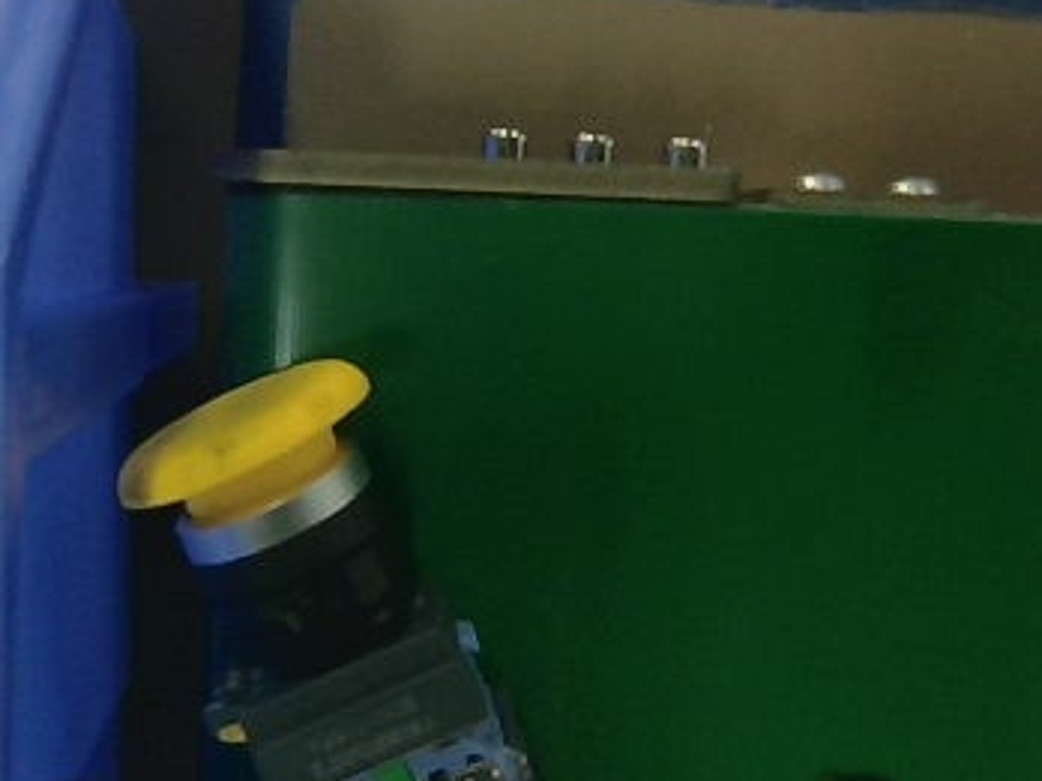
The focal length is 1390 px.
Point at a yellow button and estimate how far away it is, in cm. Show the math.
Location: (238, 456)
Endpoints: (134, 507), (367, 390)
Span in pixels = √((367 − 134)² + (507 − 390)²) = 261 px
Actual span ≈ 3.9 cm
Depth = focal length × actual span ÷ span in pixels = 1390 × 3.9 ÷ 261 = 20.8 cm
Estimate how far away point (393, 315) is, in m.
0.215
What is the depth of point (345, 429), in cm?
21.7
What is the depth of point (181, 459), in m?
0.208
